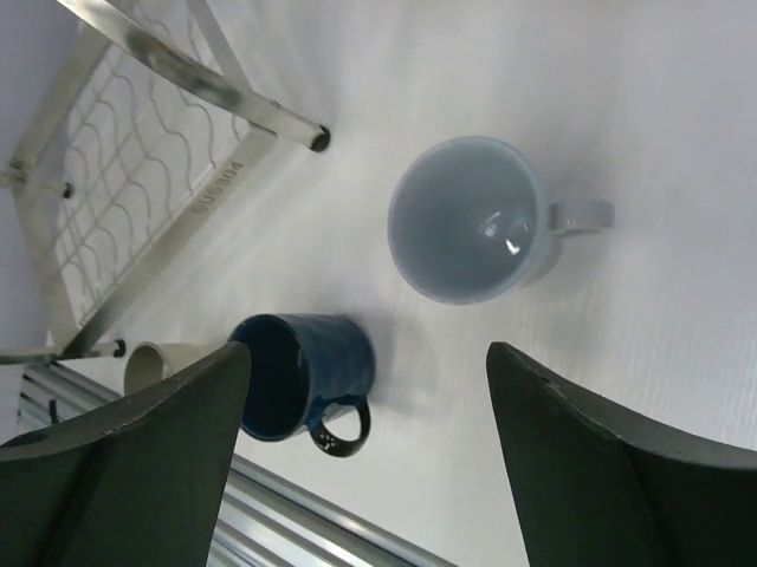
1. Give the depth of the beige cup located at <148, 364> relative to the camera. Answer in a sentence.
The z-distance from the camera to the beige cup located at <148, 364> is 17.1 inches.
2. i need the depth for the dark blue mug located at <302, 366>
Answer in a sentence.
The dark blue mug located at <302, 366> appears at a camera distance of 15.6 inches.
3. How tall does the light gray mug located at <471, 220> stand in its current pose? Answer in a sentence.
The light gray mug located at <471, 220> stands 3.7 inches high.
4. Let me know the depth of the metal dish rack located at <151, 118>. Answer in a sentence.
The range from the camera to the metal dish rack located at <151, 118> is 18.5 inches.
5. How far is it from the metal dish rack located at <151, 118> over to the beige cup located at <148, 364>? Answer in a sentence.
The Euclidean distance from the metal dish rack located at <151, 118> to the beige cup located at <148, 364> measures 9.8 inches.
